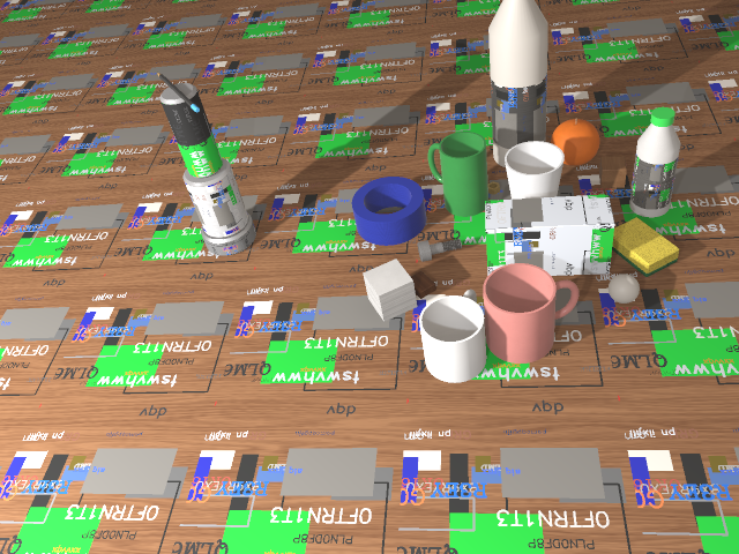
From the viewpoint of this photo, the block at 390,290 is 990 mm away.
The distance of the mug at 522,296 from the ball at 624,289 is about 132 mm.
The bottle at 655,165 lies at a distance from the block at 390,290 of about 416 mm.
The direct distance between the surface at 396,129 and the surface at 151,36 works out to 830 mm.
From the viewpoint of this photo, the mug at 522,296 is 969 mm away.
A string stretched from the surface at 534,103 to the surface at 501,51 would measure 104 mm.
